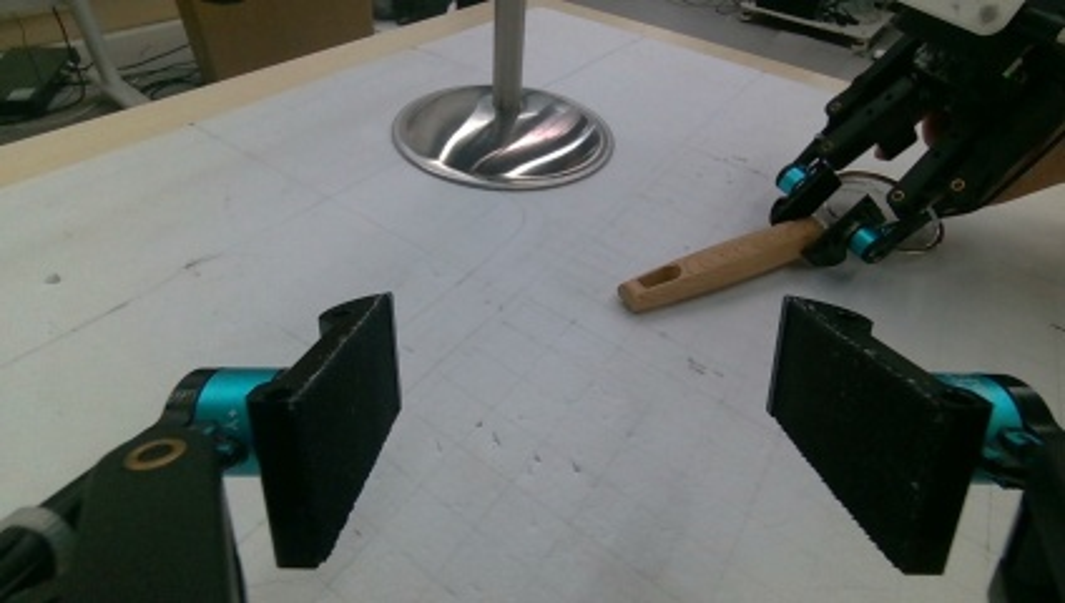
In the real world, how wide is the wooden handle at 742,257 in inches? Number only.
Answer:
0.8
